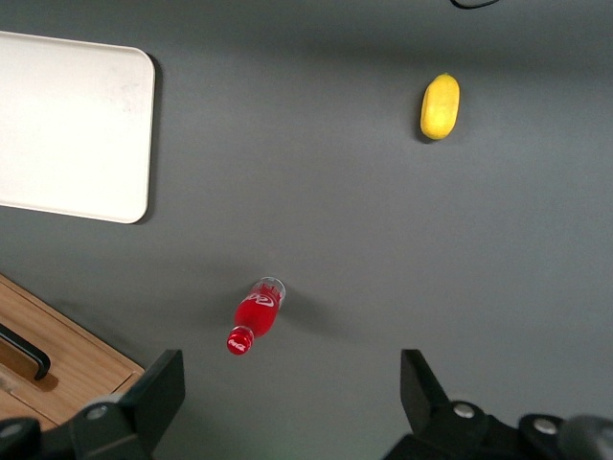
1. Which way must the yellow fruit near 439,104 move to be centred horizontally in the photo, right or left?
left
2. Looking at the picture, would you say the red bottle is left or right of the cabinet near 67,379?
right
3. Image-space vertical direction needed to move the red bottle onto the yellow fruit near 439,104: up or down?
up
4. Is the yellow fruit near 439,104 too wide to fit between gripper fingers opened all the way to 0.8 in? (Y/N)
Y
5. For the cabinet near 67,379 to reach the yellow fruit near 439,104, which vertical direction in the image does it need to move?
up
